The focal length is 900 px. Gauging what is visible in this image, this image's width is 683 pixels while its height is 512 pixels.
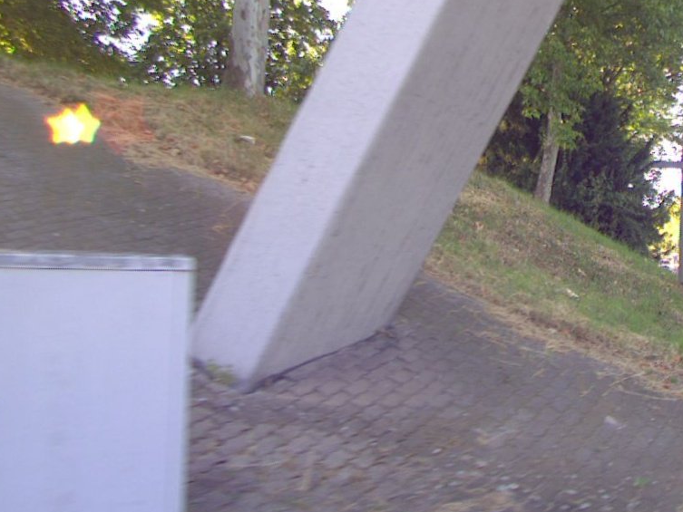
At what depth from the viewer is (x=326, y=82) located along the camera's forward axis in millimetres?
4927

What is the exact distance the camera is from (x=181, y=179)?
814 centimetres

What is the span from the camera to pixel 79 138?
857 cm

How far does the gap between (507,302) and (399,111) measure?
2861 millimetres

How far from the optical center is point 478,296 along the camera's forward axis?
7.18 m

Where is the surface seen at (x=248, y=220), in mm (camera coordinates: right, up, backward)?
(-490, 192, -5151)

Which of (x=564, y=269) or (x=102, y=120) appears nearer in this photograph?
(x=102, y=120)

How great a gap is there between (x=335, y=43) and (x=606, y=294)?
5.65 metres

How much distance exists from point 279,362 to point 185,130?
4.64 m

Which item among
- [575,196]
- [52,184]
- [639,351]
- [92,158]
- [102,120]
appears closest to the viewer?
[639,351]

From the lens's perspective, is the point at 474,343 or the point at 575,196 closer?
the point at 474,343

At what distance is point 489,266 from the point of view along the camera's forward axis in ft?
27.1

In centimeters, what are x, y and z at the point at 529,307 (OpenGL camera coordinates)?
(153, -41, -716)

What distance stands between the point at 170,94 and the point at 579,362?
634 centimetres

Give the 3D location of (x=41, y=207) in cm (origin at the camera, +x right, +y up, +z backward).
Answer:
(-210, 34, -687)

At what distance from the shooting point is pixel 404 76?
4.70 metres

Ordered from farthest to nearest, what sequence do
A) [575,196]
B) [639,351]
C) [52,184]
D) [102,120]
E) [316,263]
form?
[575,196] → [102,120] → [52,184] → [639,351] → [316,263]

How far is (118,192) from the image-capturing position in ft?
24.5

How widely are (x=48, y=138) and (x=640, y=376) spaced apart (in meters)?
5.39

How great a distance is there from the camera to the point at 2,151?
25.2 feet

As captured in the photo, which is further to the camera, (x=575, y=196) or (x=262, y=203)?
(x=575, y=196)

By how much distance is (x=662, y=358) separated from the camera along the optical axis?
663cm

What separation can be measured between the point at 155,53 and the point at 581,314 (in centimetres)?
4161
